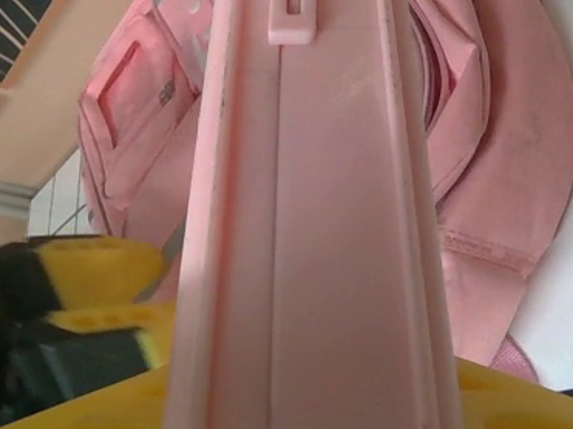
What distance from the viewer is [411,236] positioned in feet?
0.214

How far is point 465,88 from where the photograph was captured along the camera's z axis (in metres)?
0.258

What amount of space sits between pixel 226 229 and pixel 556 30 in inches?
10.43

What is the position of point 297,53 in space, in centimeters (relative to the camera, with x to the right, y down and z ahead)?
(0.1, -2.1, 7.7)

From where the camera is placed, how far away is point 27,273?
1.014ft

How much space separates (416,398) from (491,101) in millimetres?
228

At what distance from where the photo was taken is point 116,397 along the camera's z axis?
7.9 cm

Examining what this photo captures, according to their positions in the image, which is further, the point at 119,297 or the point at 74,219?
the point at 74,219

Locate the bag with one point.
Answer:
(482, 94)

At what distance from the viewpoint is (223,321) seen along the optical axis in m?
0.063

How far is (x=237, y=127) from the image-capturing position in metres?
0.073

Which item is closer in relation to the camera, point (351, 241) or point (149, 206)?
point (351, 241)

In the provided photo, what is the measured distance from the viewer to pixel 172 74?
17.33 inches

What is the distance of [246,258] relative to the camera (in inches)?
2.59

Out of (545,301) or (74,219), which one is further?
(74,219)

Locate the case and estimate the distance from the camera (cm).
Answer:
(320,173), 6.9 cm

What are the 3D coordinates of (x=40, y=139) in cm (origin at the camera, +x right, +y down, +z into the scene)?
(-34.4, -10.6, 85.3)

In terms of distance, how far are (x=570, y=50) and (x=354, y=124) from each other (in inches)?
9.56

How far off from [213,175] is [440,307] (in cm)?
2.8
